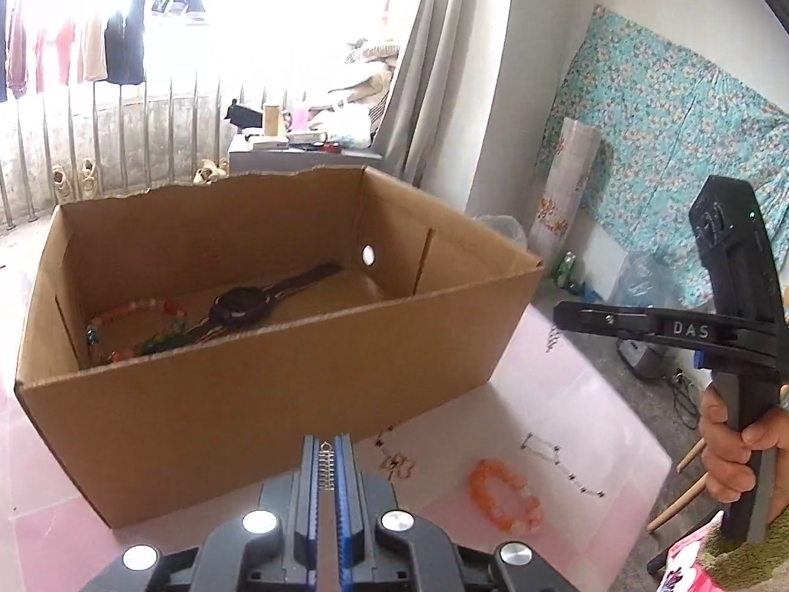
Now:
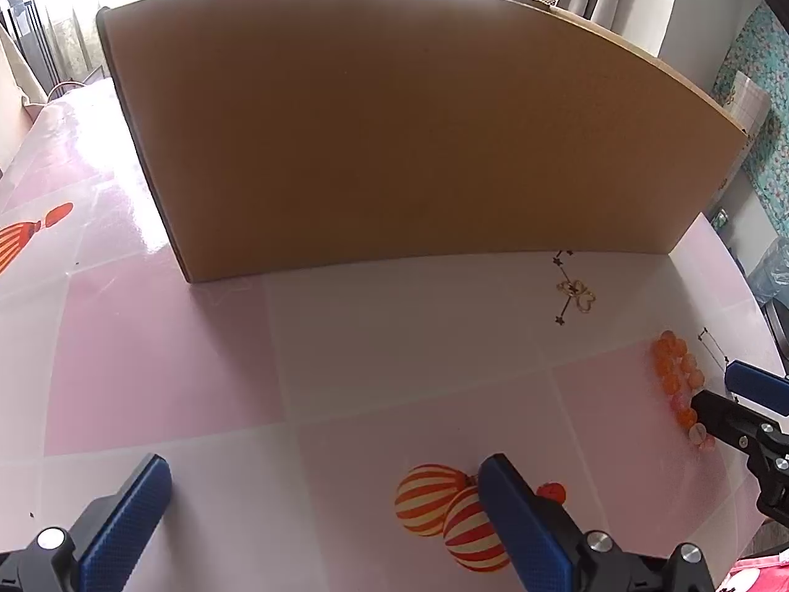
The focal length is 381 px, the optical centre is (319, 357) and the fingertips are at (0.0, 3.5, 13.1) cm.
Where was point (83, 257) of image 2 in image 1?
[19, 502]
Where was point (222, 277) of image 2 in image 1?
[136, 522]
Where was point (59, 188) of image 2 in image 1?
out of view
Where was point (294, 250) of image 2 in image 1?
[181, 499]
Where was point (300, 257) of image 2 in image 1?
[186, 501]
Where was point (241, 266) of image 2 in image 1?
[146, 514]
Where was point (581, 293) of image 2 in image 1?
[401, 464]
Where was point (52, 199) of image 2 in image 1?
out of view
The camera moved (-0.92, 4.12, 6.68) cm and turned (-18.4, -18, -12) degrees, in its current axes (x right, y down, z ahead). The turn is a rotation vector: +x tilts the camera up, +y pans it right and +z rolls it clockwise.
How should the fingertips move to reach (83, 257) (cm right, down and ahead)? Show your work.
In image 1: (19, 502)
Lens distortion: too large to triangulate
Depth by eye ≈ 16.1 cm
Right of the camera ≈ -11.9 cm
Down from the camera ≈ -5.1 cm
Offset = (right, down, depth) - fingertips = (-11.9, -5.1, 16.1) - (0.0, 3.5, 13.1) = (-11.9, -8.6, 3.0) cm
Would the fingertips close on that exact spot? no
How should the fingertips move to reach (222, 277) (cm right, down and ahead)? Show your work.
In image 1: (136, 522)
Lens distortion: too large to triangulate
Depth by eye ≈ 14.7 cm
Right of the camera ≈ -3.9 cm
Down from the camera ≈ -3.2 cm
Offset = (right, down, depth) - fingertips = (-3.9, -3.2, 14.7) - (0.0, 3.5, 13.1) = (-3.9, -6.7, 1.6) cm
Would the fingertips close on that exact spot? no
